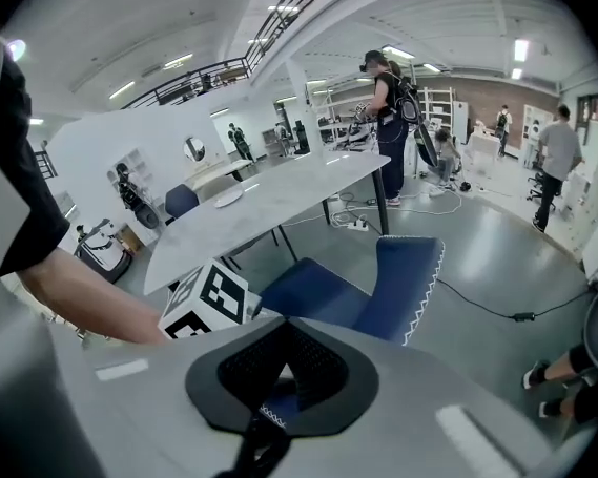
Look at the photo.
Input: which is nearer, the counter at (270, 201) or the spot at (320, 104)
Output: The counter at (270, 201).
Input: which is nearer, the spot at (313, 318) or the spot at (269, 198)
Output: The spot at (313, 318).
Input: which is nearer, the spot at (354, 141) or the spot at (330, 343)
Output: The spot at (330, 343).
